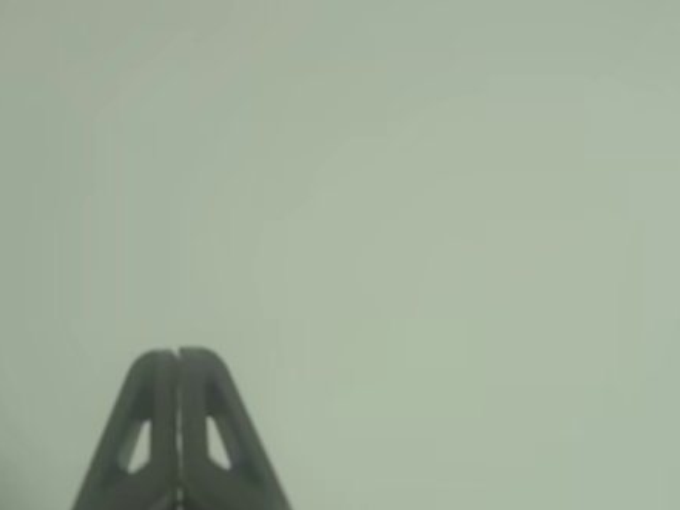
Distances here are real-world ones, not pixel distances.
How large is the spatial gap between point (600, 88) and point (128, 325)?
19.18 inches

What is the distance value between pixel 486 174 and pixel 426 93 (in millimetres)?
98

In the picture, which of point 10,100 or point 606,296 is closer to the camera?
point 10,100

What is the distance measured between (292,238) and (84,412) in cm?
31.2

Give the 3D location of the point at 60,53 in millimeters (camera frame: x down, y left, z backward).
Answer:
(-175, 238, -622)

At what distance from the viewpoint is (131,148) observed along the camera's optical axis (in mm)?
668

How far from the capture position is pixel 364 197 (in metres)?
0.718

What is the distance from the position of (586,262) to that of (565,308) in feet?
0.171

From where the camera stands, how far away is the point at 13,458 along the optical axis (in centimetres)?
83.0

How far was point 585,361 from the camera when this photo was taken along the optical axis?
0.831 m

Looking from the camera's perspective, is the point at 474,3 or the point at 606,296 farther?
the point at 606,296

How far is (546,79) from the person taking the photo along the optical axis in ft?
2.250

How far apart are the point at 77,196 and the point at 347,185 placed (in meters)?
0.252

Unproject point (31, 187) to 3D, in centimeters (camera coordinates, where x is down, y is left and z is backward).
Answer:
(-6.4, 28.8, -67.5)

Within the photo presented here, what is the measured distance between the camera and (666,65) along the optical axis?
69.5 cm

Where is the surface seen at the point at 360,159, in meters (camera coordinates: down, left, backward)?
(-0.085, -0.016, -0.699)

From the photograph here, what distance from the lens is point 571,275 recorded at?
782 millimetres

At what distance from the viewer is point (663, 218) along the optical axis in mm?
764

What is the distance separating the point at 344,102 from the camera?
672mm

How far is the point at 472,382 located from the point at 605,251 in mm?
184

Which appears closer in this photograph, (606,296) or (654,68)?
(654,68)
